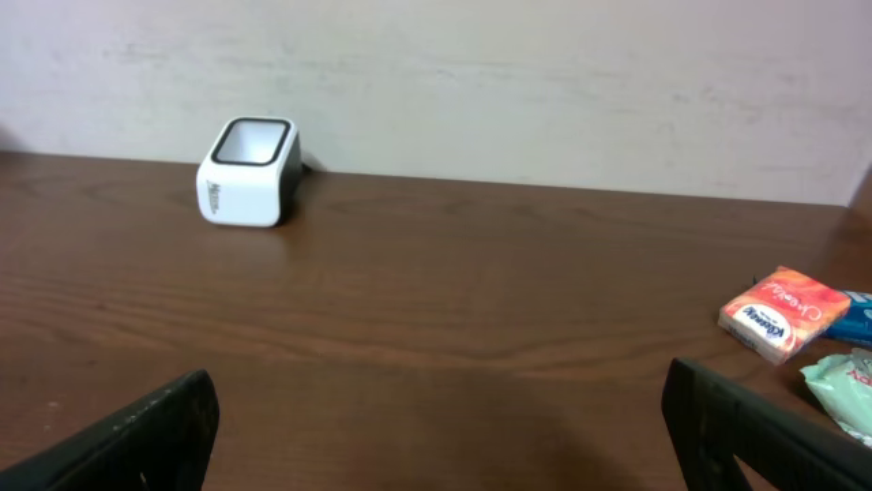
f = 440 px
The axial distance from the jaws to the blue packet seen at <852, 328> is 23.0 cm.
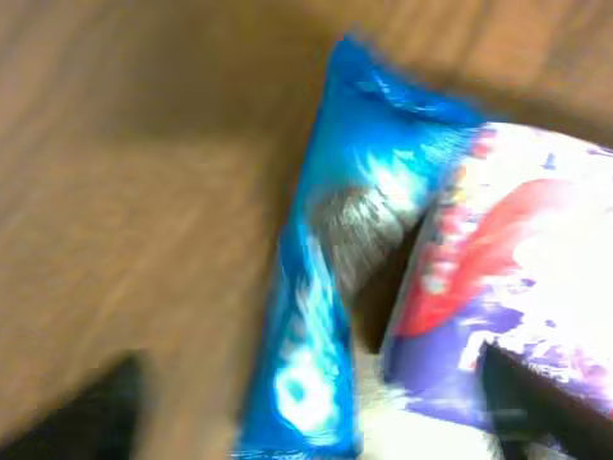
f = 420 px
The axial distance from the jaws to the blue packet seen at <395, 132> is 11.3 cm.
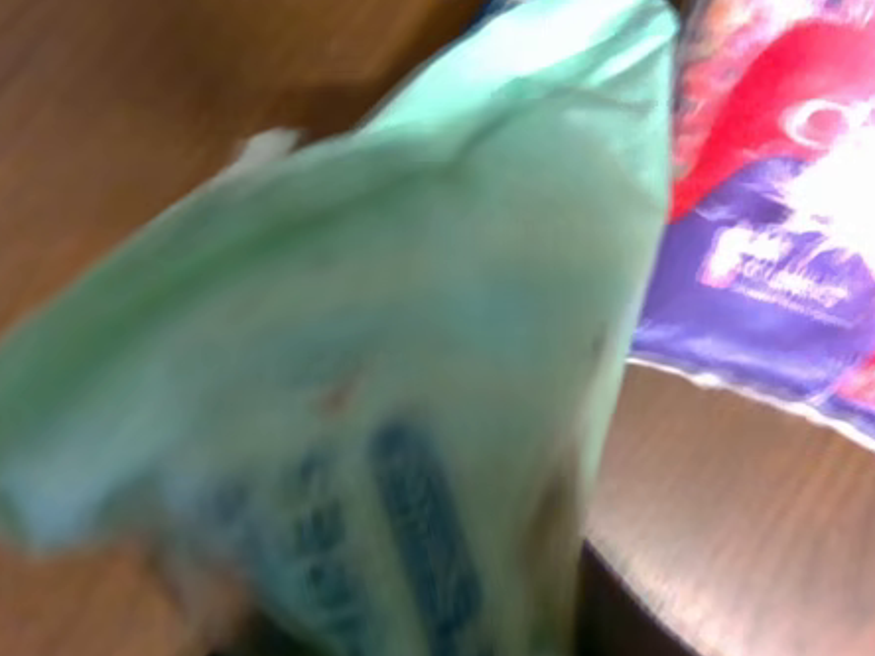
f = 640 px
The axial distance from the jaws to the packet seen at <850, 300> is 9.5 cm.
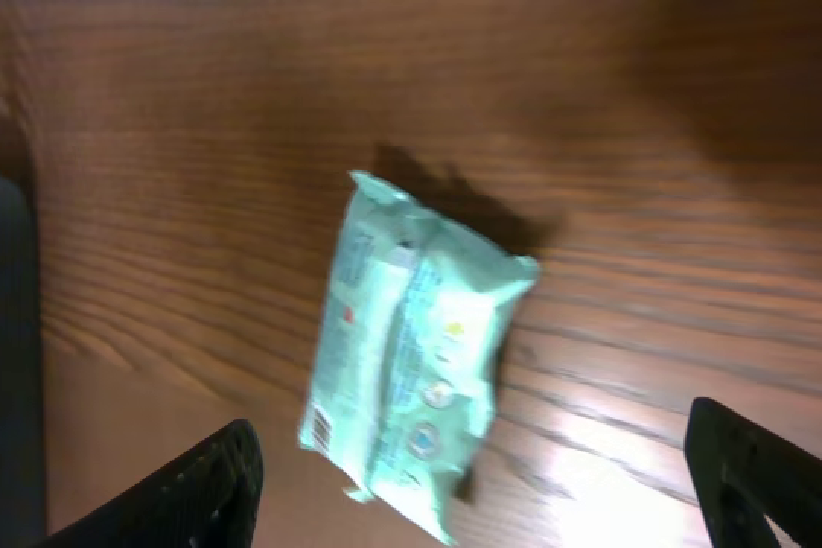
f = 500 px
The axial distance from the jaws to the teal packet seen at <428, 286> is 7.3 cm.
